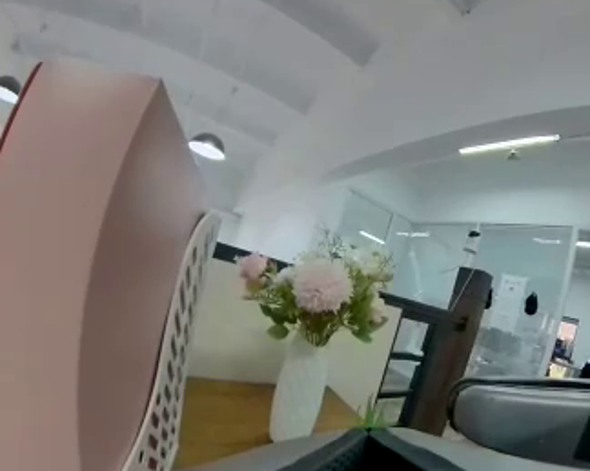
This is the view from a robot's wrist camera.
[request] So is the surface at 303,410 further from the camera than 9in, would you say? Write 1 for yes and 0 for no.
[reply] 1
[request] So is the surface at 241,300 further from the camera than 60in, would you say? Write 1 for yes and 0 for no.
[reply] 0
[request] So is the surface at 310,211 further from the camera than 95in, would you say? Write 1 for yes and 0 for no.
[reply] 1
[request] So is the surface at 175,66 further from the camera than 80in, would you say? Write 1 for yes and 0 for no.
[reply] 1
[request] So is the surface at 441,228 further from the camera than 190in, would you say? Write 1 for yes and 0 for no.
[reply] 0
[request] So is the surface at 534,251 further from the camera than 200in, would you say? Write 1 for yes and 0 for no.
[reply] 0
